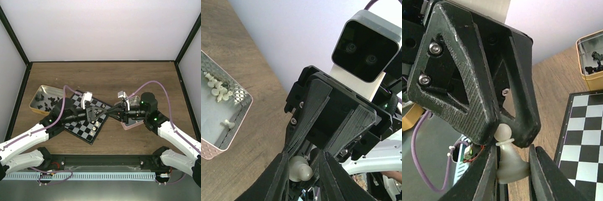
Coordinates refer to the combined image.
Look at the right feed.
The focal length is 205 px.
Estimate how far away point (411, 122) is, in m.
0.75
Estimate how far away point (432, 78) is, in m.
0.12
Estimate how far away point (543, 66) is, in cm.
66.0
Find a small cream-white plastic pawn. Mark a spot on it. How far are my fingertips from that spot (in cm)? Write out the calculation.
Where the fingertips would meet: at (512, 157), depth ≈ 9.5 cm
Small cream-white plastic pawn: at (509, 164), depth ≈ 8.4 cm
Ahead = object depth − fingertip depth = 8.4 − 9.5 = -1.1 cm
Right of the fingertips ≈ -0.1 cm
Down from the fingertips ≈ -0.2 cm
Total distance = √(ahead² + right² + down²) = √((-1.1)² + (-0.1)² + (-0.2)²) = 1.1 cm
